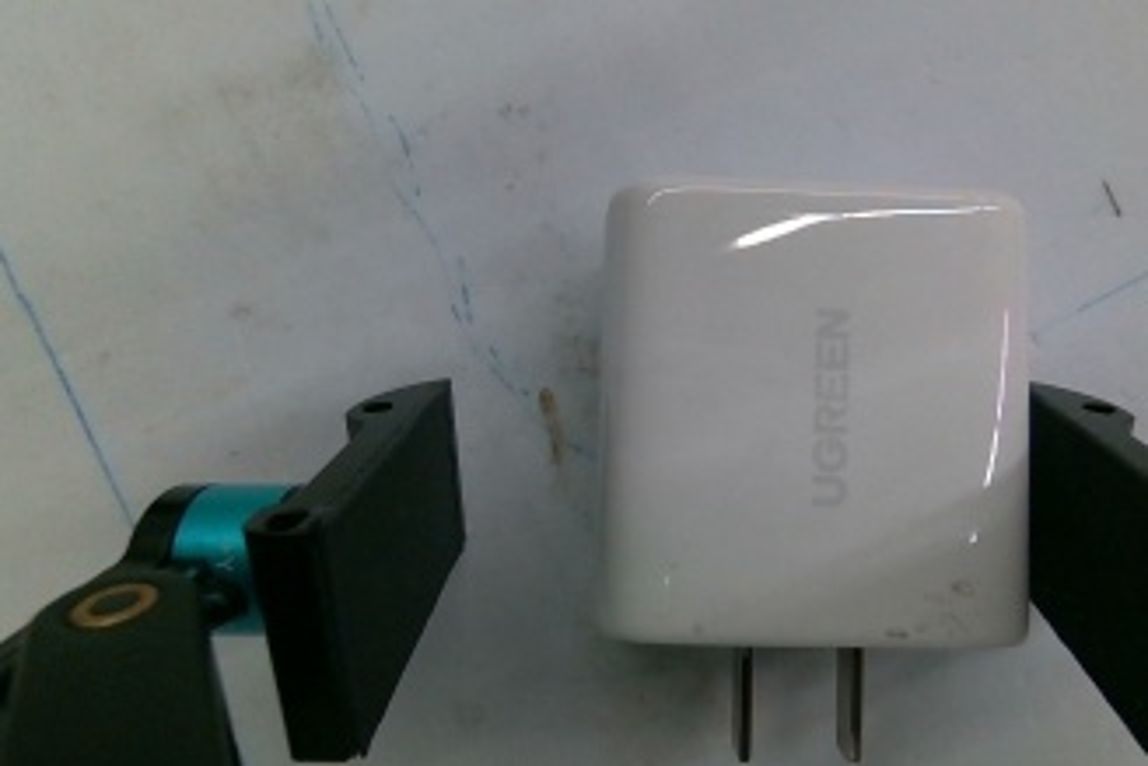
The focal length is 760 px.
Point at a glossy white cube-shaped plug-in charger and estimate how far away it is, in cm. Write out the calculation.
Pixel: (813, 389)
Opposite edges: (813, 646), (818, 191)
Size in pixels = √((818 − 813)² + (646 − 191)²) = 455 px
True size ≈ 4.8 cm
Depth = focal length × true size / size in pixels = 760 × 4.8 / 455 = 8.0 cm
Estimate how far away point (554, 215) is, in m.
0.106
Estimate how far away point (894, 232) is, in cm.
8.1
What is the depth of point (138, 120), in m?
0.105
